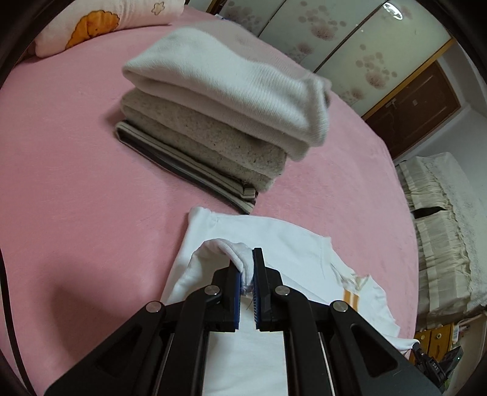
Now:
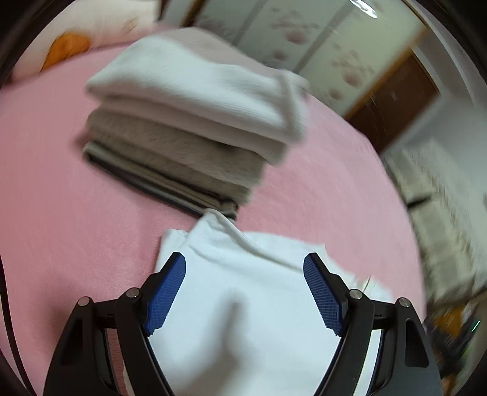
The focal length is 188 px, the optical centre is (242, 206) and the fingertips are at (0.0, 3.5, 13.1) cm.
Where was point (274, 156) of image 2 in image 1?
[296, 152]
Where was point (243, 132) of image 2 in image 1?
[271, 129]
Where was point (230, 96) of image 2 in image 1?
[262, 95]
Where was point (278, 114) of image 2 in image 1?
[303, 116]
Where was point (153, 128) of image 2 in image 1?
[188, 115]
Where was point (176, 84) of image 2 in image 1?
[215, 79]
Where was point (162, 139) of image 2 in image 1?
[196, 126]
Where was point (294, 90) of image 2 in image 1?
[319, 96]
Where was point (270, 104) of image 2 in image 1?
[296, 107]
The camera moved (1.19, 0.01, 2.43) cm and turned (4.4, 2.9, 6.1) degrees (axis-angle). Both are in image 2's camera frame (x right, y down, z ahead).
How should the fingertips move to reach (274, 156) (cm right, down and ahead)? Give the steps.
In image 1: (296, 152)
Lens distortion: small
With the camera's turn undone = (296, 152) rotated by (-4.4, -2.9, -6.1) degrees = (280, 163)
Parallax in y = 163 - 156 = 7 px, too small to triangulate
Depth ~ 18.7 cm
Right of the camera ~ 3.2 cm
Down from the camera ~ -5.2 cm
Offset = (right, down, depth) - fingertips = (3.2, -5.2, 18.7) - (0.0, 3.5, 13.1) = (3.2, -8.7, 5.6) cm
Between the fingers? no
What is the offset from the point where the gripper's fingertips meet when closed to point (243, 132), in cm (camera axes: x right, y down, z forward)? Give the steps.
In image 1: (271, 129)
Lens distortion: too large to triangulate
Depth ~ 17.3 cm
Right of the camera ~ 0.1 cm
Down from the camera ~ -7.1 cm
Offset = (right, down, depth) - fingertips = (0.1, -7.1, 17.3) - (0.0, 3.5, 13.1) = (0.1, -10.6, 4.2) cm
Between the fingers? no
